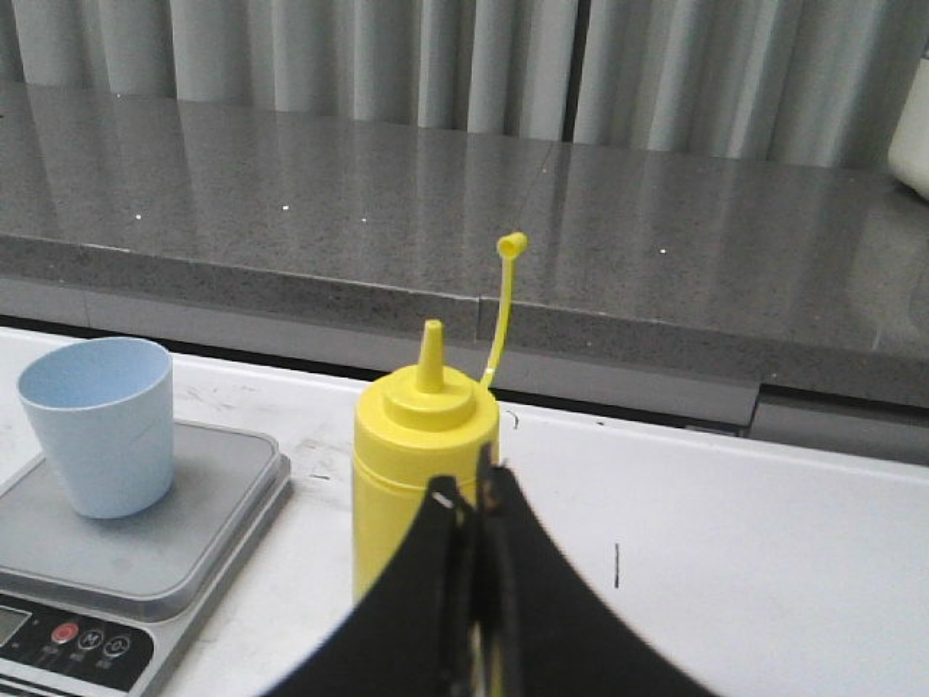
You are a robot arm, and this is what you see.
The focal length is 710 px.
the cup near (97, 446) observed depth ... 37.3 centimetres
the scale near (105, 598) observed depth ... 36.7 centimetres
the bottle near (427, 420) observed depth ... 28.4 centimetres
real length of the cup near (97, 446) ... 10.0 centimetres
